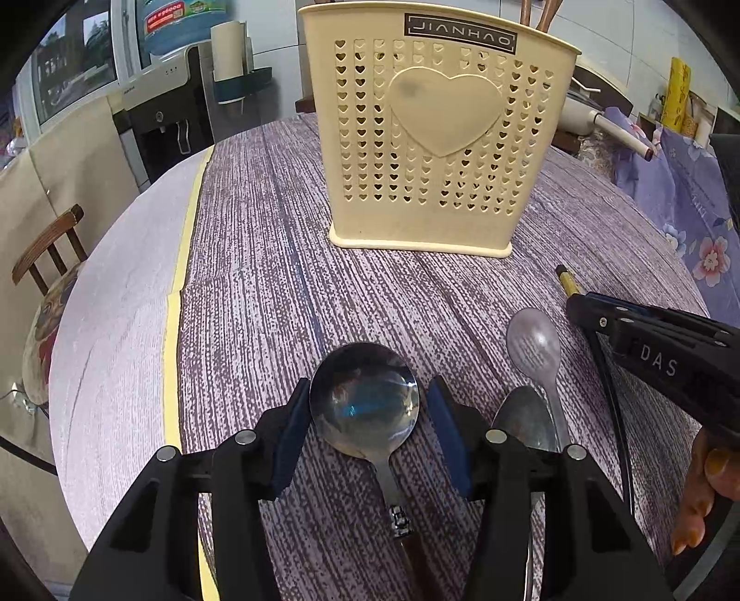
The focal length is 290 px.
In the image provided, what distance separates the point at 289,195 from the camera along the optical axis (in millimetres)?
234

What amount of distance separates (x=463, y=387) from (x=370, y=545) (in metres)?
0.08

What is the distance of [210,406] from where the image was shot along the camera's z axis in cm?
11.9

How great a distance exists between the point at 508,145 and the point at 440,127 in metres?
0.04

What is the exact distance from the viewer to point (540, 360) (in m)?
0.12

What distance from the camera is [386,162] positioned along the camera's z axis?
139mm

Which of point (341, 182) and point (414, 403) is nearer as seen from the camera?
point (414, 403)

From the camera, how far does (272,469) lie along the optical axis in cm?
6.6

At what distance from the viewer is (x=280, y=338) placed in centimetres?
14.4

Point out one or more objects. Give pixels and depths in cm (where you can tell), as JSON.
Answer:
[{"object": "table", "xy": [259, 258], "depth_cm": 18.1}, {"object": "large round spoon", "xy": [365, 398], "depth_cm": 10.7}, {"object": "cream utensil holder", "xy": [440, 138], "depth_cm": 12.2}, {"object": "water bottle", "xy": [184, 23]}]

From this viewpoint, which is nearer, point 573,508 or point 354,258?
point 573,508

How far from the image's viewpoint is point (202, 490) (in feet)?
0.20

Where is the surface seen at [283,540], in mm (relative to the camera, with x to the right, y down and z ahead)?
(-36, 94, 83)

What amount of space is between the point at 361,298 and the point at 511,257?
0.11m

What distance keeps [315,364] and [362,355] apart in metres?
0.03

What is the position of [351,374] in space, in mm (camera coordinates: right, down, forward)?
(-7, 25, 108)

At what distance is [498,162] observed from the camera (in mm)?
130

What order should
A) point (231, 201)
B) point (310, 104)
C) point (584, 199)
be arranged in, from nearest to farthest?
point (231, 201) < point (584, 199) < point (310, 104)
